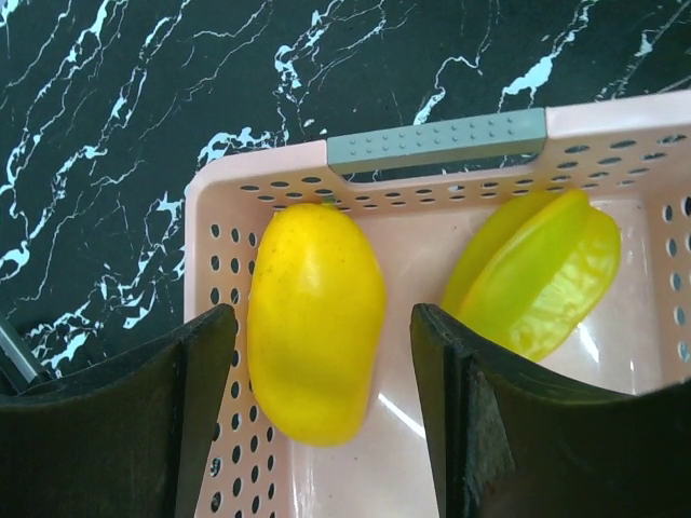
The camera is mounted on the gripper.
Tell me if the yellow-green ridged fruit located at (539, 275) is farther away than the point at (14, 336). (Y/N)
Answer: N
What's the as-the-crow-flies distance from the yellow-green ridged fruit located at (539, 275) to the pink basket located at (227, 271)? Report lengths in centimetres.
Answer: 13.7 cm
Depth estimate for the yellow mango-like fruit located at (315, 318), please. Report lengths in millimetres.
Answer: 182 mm
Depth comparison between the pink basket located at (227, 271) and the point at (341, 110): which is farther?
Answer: The point at (341, 110)
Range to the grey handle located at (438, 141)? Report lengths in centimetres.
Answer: 15.0 cm
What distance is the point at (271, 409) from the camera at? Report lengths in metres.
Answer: 0.195 m
